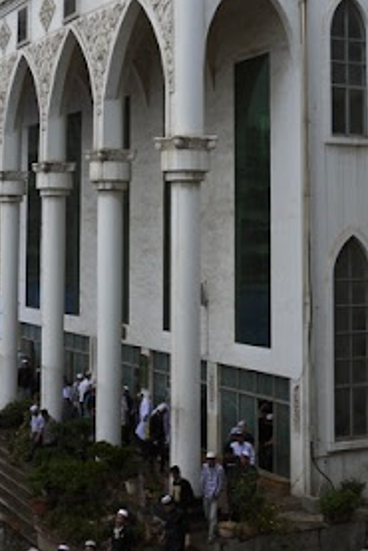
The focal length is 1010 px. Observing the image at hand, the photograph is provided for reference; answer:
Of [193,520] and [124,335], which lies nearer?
[193,520]

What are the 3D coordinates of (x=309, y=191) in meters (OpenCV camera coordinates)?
(2.01, -1.34, 16.12)

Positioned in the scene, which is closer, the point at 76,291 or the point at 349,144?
the point at 349,144

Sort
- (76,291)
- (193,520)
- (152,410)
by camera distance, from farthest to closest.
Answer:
(76,291) > (152,410) > (193,520)

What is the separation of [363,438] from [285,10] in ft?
23.0

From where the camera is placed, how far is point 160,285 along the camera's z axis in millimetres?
21896

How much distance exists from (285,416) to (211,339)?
265cm

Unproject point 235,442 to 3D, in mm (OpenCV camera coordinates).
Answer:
(813, 2568, 16207)

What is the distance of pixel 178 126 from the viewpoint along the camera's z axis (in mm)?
15199

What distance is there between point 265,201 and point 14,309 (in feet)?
28.7

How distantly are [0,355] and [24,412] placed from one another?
1798 mm

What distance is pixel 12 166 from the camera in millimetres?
23839

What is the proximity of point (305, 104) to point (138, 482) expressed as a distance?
6.63 m

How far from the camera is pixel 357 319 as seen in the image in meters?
16.8

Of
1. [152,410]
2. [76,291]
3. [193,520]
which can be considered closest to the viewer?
[193,520]

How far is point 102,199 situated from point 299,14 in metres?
5.04

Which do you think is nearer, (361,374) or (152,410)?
(361,374)

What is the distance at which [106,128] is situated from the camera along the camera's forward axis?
18212 millimetres

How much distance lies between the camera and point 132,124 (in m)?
22.8

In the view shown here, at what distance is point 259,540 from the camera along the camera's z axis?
14338mm

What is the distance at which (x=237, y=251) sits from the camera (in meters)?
18.1

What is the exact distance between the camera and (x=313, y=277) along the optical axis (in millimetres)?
16197

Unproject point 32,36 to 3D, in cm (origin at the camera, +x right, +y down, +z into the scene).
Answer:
(-332, -520, 2175)
